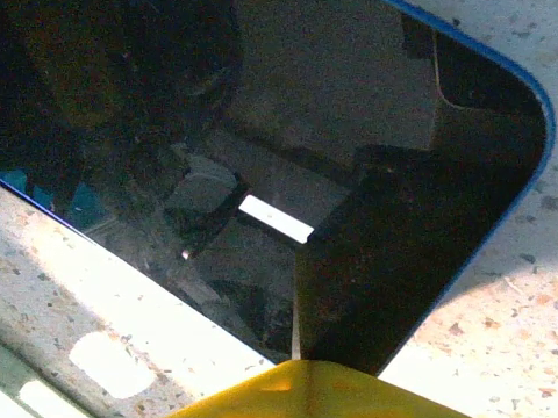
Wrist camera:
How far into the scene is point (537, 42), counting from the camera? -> Around 75 millimeters.
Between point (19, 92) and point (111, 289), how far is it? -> About 52 millimeters, straight-line.
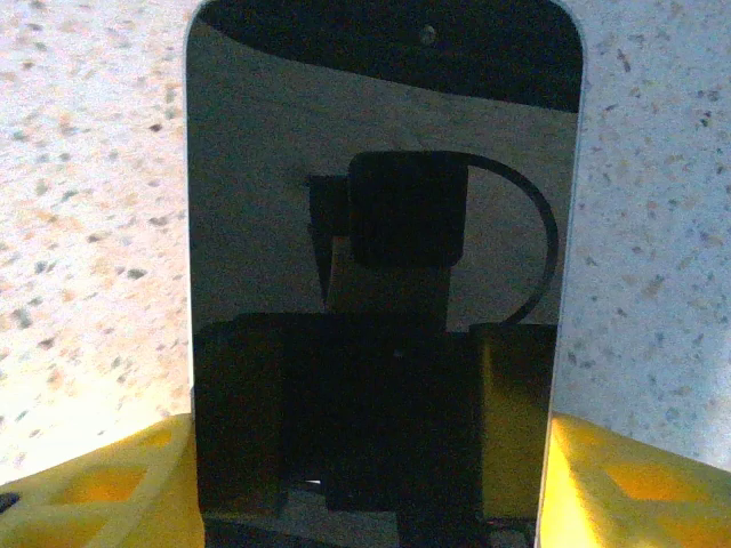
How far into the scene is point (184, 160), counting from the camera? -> Around 97 millimeters.
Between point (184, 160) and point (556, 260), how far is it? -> About 80 millimeters, straight-line.
